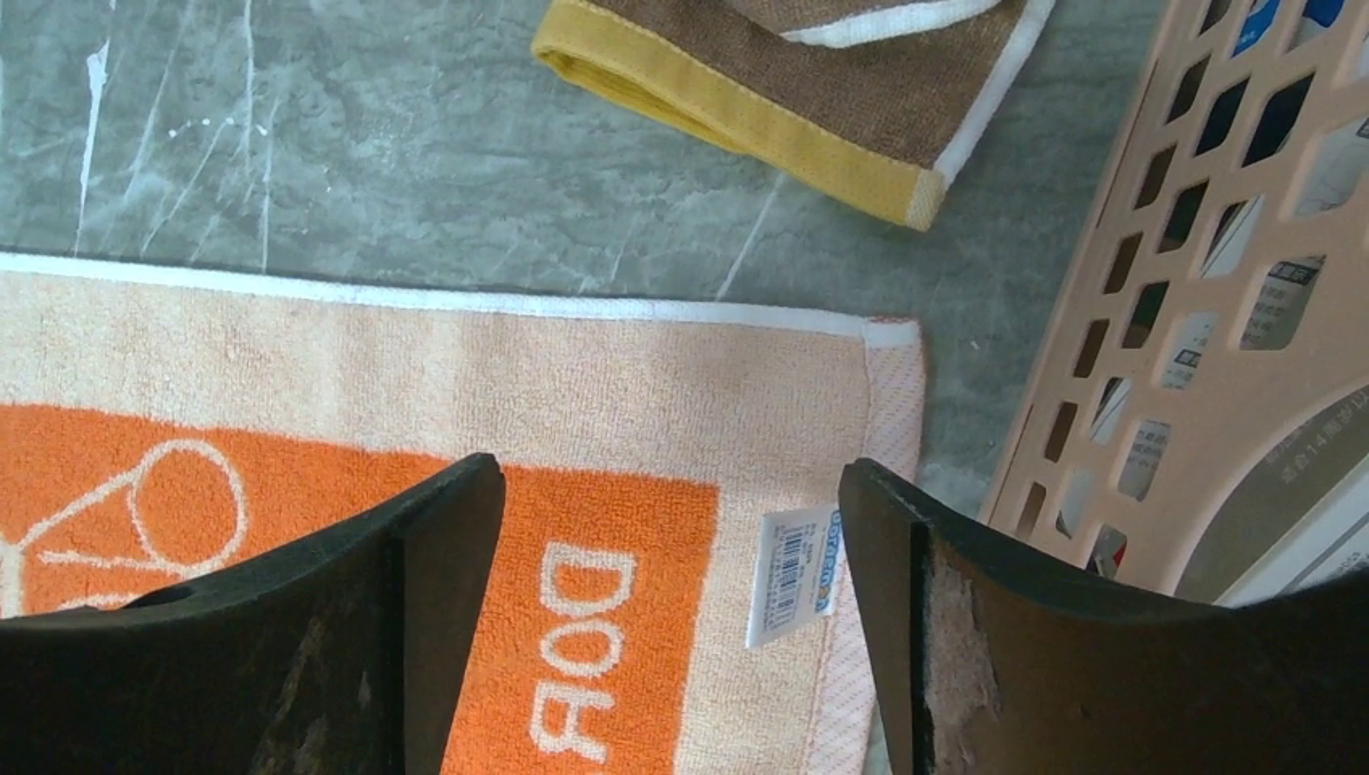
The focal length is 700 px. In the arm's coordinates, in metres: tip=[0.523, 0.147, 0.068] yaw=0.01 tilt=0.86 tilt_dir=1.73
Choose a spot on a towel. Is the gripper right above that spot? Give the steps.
Towel: at (230, 404)
Spot straight below the gripper: (711, 444)
Gap right in the image ≈ -0.161 m
Gap up in the image ≈ 0.010 m
Image right, in the arm's axes = (cos(yaw), sin(yaw)) = (cos(0.01), sin(0.01)) = (1.000, 0.010)
Image up, in the arm's axes = (-sin(yaw), cos(yaw)) = (-0.010, 1.000)
Move = gap right × image right + gap up × image up = -0.161 × (1.000, 0.010) + 0.010 × (-0.010, 1.000) = (-0.161, 0.008) m
New position = tip + move = (0.523, 0.147) + (-0.161, 0.008) = (0.362, 0.155) m
Length of the move = √((-0.161)² + 0.008²) = 0.161 m
Lined up (within 0.02 m)? 0.161 ≥ 0.02, so no
